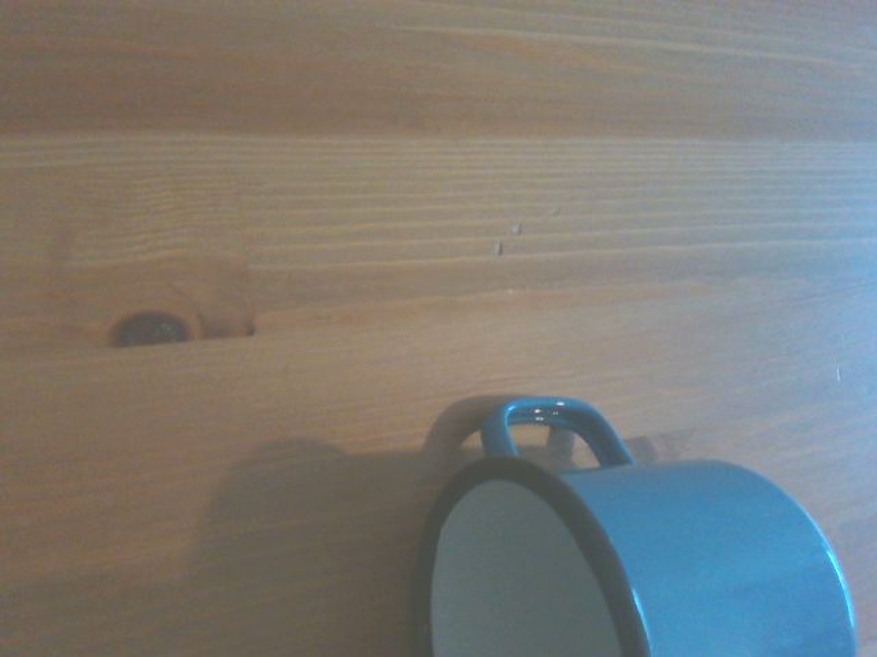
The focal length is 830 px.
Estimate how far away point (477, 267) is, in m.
0.264
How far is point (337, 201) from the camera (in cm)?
24.7
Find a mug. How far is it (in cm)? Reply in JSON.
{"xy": [622, 557], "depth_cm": 17.6}
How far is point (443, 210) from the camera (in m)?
0.262
